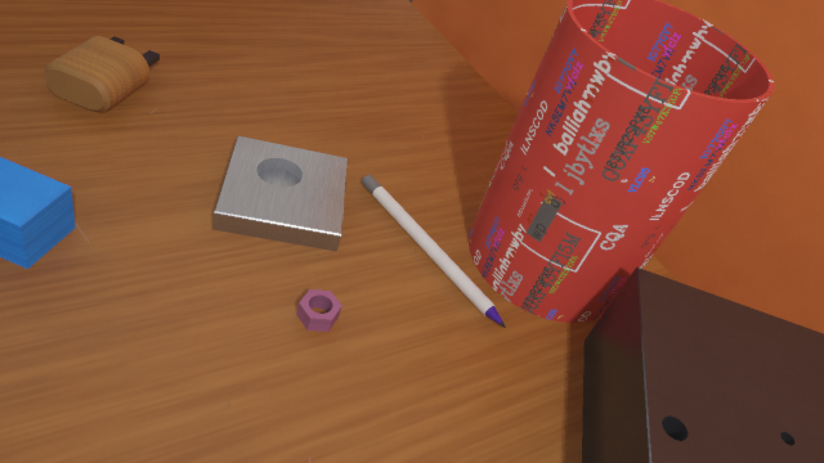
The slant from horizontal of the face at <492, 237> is 88°.
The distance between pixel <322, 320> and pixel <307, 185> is 8.3 cm.
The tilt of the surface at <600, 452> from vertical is 0°.
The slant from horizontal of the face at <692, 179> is 89°.
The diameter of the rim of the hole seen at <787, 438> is 0.5 cm.
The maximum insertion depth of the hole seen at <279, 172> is 0.7 cm.
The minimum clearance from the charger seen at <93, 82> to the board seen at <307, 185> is 6.5 cm.
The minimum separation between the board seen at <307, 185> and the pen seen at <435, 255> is 0.9 cm.
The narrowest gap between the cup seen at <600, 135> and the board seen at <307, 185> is 6.9 cm.
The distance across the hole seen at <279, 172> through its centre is 2.3 cm.
